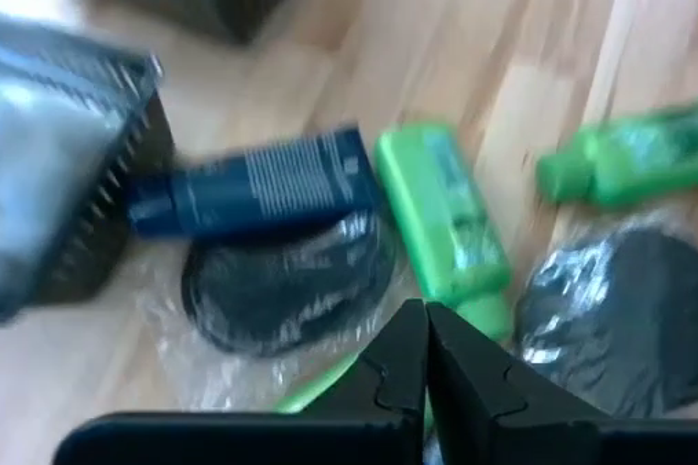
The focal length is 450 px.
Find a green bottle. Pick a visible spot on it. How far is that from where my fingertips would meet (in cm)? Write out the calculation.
Where the fingertips would meet: pixel (424, 329), depth ~ 11.0 cm
Green bottle: pixel (632, 158), depth ~ 18.9 cm
Forward = object depth - fingertip depth = 18.9 - 11.0 = 7.9 cm
Right of the fingertips ~ 9.7 cm
Down from the fingertips ~ -5.9 cm
Total distance = sqrt(forward**2 + right**2 + down**2) = sqrt(7.9**2 + 9.7**2 + (-5.9)**2) = 13.8 cm
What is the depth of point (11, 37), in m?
0.144
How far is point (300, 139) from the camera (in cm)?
20.0
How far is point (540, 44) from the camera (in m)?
0.238
